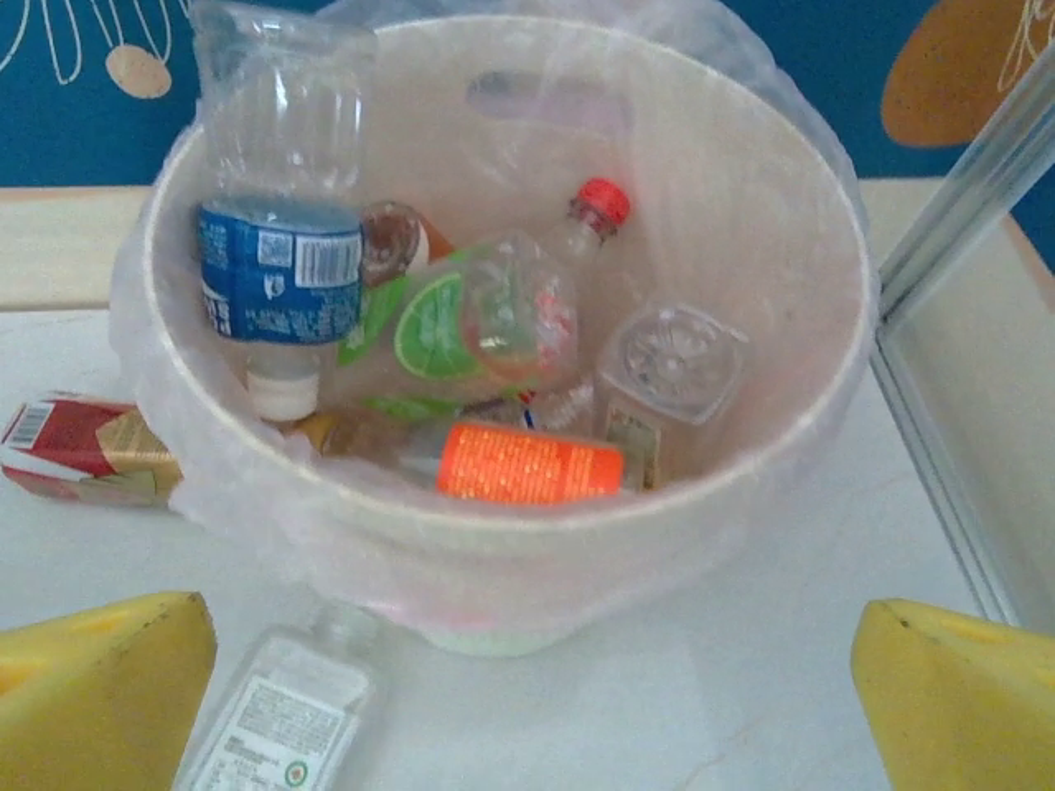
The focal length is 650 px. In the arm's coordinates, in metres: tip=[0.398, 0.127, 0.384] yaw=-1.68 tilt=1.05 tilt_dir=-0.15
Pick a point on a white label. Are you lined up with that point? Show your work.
White label: at (284, 740)
Spot straight below the gripper: (484, 771)
Gap right in the image ≈ -0.114 m
Gap up in the image ≈ 0.011 m
Image right, in the arm's axes = (cos(yaw), sin(yaw)) = (cos(-1.68), sin(-1.68)) = (-0.109, -0.994)
Image up, in the arm's axes = (-sin(yaw), cos(yaw)) = (0.994, -0.109)
Move = gap right * image right + gap up * image up = -0.114 * (-0.109, -0.994) + 0.011 * (0.994, -0.109) = (0.023, 0.112) m
New position = tip + move = (0.398, 0.127) + (0.023, 0.112) = (0.421, 0.239) m
Length of the move = sqrt(0.023^2 + 0.112^2) = 0.114 m
Lined up (within 0.02 m)? 0.114 >= 0.02, so no
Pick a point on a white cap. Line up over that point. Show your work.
White cap: at (281, 374)
Spot straight below the gripper: (484, 771)
Gap right in the image ≈ -0.096 m
Gap up in the image ≈ 0.131 m
Image right, in the arm's axes = (cos(yaw), sin(yaw)) = (cos(-1.68), sin(-1.68)) = (-0.109, -0.994)
Image up, in the arm's axes = (-sin(yaw), cos(yaw)) = (0.994, -0.109)
Move = gap right * image right + gap up * image up = -0.096 * (-0.109, -0.994) + 0.131 * (0.994, -0.109) = (0.141, 0.081) m
New position = tip + move = (0.398, 0.127) + (0.141, 0.081) = (0.539, 0.208) m
Length of the move = sqrt(0.141^2 + 0.081^2) = 0.163 m
Lined up before the move (within 0.02 m)? 0.163 >= 0.02, so no
